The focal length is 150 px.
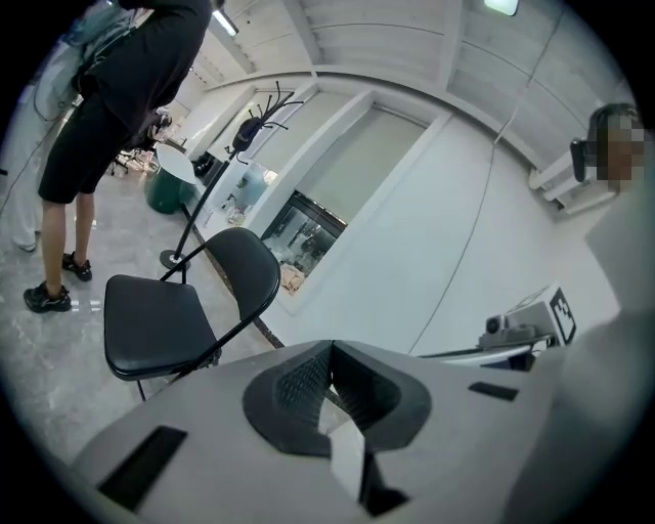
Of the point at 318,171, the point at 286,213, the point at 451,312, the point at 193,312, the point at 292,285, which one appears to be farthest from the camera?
the point at 286,213

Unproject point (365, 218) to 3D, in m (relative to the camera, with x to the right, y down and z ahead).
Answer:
(0.260, -0.311, 1.051)

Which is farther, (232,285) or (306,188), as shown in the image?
(306,188)

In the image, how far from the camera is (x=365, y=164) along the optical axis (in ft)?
4.16

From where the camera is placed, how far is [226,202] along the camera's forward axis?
1.74m

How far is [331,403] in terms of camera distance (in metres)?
0.97

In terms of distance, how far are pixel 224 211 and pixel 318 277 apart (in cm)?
155.3

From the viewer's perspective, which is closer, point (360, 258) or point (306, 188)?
point (360, 258)

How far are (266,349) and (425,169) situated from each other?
73.50 inches

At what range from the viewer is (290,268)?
1330 mm

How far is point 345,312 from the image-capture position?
1041 mm

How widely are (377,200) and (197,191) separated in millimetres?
2364

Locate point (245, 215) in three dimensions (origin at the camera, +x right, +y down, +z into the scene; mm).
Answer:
(-954, -538, 1597)

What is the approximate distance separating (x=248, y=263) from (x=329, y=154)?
1.43 meters

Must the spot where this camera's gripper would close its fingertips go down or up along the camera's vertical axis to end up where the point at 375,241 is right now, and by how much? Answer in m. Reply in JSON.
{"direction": "up", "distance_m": 0.202}

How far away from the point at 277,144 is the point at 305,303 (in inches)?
71.24

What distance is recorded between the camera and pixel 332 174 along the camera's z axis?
53.21 inches

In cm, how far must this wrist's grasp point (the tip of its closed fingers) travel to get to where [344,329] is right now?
101.5

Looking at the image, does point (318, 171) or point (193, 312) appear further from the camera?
point (318, 171)

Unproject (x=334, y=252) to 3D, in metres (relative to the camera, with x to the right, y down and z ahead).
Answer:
(0.037, -0.073, 1.093)

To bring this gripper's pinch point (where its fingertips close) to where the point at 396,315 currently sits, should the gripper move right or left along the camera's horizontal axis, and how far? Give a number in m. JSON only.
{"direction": "right", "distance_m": 0.440}

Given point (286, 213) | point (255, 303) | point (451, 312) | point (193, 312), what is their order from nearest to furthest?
point (255, 303)
point (193, 312)
point (451, 312)
point (286, 213)

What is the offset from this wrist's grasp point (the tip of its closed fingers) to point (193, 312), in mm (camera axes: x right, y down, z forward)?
(-564, 153, 392)

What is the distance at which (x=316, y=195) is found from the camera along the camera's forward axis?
1.38m

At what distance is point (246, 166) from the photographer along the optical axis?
1.65 meters

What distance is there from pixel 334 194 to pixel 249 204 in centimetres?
120.1

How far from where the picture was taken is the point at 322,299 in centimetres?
109.3
